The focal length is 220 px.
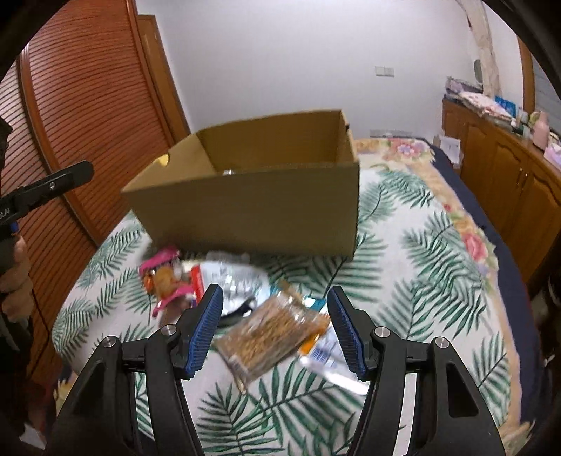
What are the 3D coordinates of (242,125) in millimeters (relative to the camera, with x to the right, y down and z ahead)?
(-62, -210, 385)

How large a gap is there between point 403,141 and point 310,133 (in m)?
1.002

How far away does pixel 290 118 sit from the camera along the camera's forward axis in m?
0.357

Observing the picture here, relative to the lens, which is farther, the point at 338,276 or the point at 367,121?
the point at 367,121

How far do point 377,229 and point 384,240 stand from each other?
0.068 ft

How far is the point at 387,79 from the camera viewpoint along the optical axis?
1.323 meters

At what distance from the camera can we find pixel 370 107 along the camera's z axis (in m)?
1.560

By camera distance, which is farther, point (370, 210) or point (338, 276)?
point (370, 210)

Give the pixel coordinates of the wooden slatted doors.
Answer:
(88, 116)

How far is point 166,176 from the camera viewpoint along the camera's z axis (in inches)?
13.22

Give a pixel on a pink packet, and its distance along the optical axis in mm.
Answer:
(160, 261), 272 mm

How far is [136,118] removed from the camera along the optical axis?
814 mm

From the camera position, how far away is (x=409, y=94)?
53.20 inches

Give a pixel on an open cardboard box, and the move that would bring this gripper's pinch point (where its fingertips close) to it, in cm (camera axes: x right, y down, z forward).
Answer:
[252, 210], offset (-2.3, -5.9, 9.4)

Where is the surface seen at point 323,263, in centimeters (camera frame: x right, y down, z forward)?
(5.8, 3.7, 24.9)

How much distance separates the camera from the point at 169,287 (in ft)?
0.742

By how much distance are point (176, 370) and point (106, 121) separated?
106.3 centimetres

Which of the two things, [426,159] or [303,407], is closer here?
[303,407]

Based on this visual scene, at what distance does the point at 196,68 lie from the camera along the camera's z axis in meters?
1.534

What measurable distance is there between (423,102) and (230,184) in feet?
7.043

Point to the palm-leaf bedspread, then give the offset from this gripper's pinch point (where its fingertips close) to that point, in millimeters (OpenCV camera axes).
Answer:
(421, 267), offset (174, 5, 83)
